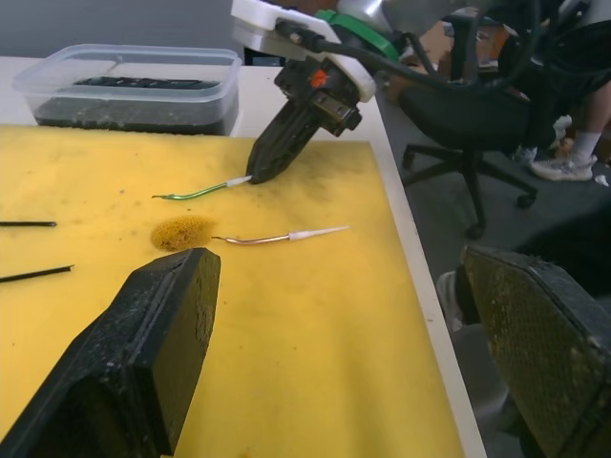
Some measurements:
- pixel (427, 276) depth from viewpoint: 24 centimeters
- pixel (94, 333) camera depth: 6 centimeters
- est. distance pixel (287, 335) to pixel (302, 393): 3 centimeters
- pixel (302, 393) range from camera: 18 centimeters
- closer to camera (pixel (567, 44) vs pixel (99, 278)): pixel (99, 278)
